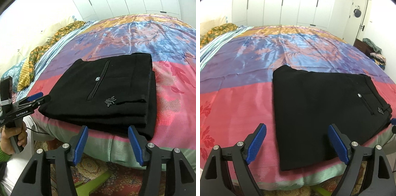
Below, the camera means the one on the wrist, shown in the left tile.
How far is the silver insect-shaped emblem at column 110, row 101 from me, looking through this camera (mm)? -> about 149 mm
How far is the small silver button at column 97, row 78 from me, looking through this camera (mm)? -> about 204 mm
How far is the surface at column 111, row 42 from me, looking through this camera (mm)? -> about 424 mm
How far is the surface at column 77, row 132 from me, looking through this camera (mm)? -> about 193 mm
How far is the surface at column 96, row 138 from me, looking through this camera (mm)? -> about 168 mm
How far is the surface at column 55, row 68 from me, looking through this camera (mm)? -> about 520 mm
